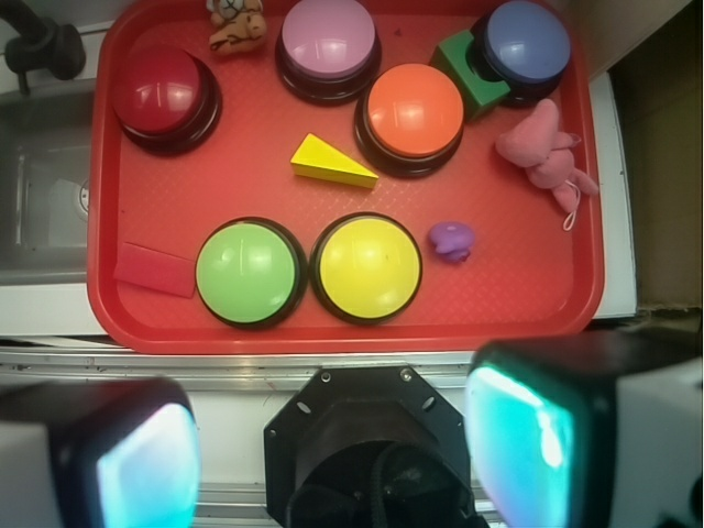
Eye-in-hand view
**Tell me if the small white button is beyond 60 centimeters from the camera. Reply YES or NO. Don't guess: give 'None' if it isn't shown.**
None

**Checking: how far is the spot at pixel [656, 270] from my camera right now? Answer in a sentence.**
Measured from the camera, the spot at pixel [656, 270] is 29.1 centimeters away.

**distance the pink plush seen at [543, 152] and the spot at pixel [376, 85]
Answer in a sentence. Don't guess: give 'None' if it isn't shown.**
The pink plush seen at [543, 152] and the spot at pixel [376, 85] sit about 13.3 centimeters from each other.

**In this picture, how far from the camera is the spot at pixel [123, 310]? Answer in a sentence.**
The distance from the camera to the spot at pixel [123, 310] is 28.3 centimeters.

